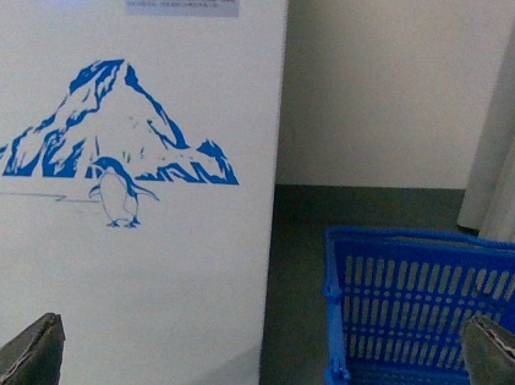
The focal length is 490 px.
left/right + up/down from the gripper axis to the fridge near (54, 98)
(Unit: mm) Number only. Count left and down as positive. (170, 62)
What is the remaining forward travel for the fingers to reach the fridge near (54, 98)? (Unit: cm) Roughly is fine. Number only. 40
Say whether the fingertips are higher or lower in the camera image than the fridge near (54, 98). lower
